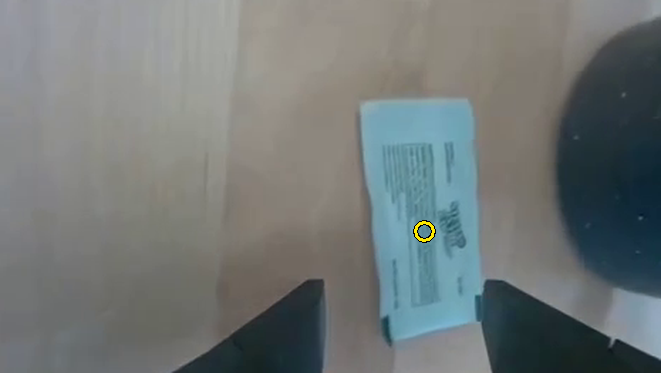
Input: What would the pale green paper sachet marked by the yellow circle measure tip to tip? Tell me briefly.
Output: It's about 6.4 centimetres long.
